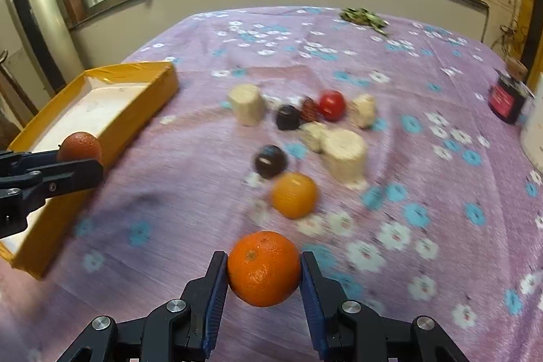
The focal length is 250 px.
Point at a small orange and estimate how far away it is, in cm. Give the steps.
Location: (263, 262)
Endpoints: (260, 231), (268, 306)
Span in the image = √((268 − 260)² + (306 − 231)²) = 75 px
True span ≈ 3.3 cm
Depth = focal length × true span / span in the image = 250 × 3.3 / 75 = 11.0 cm
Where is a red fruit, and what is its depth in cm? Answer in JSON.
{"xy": [332, 101], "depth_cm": 22.1}
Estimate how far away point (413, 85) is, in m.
0.271
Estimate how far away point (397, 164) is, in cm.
19.6
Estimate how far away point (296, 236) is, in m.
0.171
